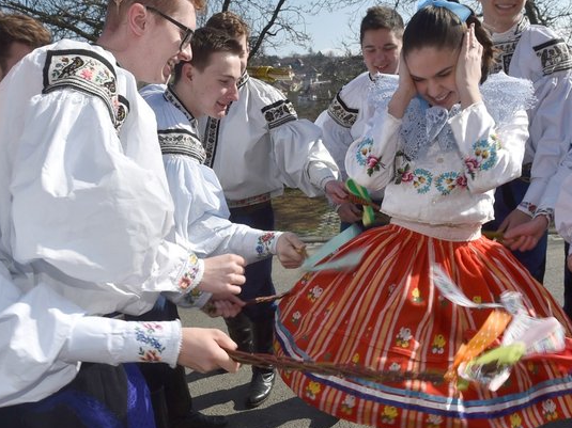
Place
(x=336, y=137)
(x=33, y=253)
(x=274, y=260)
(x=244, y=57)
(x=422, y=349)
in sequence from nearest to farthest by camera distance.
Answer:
(x=33, y=253)
(x=422, y=349)
(x=244, y=57)
(x=336, y=137)
(x=274, y=260)

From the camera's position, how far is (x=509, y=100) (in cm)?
227

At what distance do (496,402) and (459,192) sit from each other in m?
0.72

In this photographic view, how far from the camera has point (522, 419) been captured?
1815 mm

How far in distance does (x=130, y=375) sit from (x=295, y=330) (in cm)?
63

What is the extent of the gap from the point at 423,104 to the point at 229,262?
895mm

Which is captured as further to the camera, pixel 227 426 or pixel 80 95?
pixel 227 426

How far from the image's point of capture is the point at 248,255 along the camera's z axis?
244cm

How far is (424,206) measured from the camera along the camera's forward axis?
216 centimetres

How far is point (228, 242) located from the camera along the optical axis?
2424mm

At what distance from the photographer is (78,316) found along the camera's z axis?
4.78 ft

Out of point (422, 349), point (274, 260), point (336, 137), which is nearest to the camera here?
point (422, 349)

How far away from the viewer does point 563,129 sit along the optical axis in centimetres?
290

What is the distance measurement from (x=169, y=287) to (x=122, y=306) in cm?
14

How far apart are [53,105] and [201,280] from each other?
0.68 meters

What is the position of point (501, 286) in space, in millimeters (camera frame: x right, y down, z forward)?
(739, 249, 2077)

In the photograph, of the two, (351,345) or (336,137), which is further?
(336,137)

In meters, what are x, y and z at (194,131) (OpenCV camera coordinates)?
(-0.39, -0.35, 2.73)

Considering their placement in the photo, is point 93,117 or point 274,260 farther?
point 274,260

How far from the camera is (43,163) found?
4.76 ft

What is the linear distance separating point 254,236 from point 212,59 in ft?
2.85

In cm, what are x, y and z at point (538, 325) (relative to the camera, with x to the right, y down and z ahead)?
(78, 34, 187)

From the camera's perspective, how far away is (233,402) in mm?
3462
